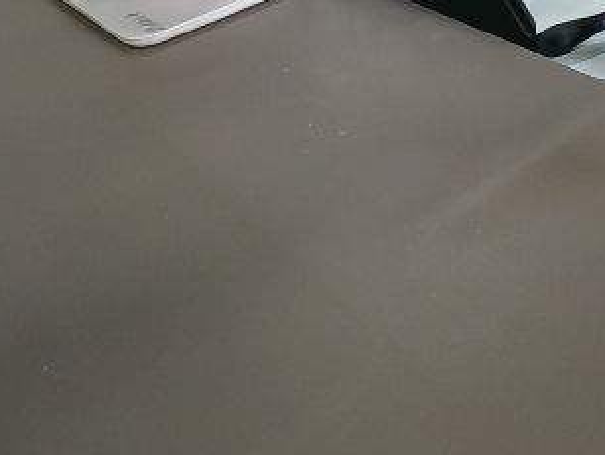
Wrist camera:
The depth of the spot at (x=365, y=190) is 698 millimetres.
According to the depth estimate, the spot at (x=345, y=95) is 828 millimetres from the camera.
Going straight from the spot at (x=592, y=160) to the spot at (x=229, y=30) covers 470 millimetres.
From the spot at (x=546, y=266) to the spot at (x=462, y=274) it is 55 millimetres.
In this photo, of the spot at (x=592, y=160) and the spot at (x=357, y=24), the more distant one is the spot at (x=357, y=24).
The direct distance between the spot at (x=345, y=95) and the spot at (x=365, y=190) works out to 159 millimetres.
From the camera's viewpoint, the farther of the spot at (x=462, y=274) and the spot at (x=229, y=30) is the spot at (x=229, y=30).
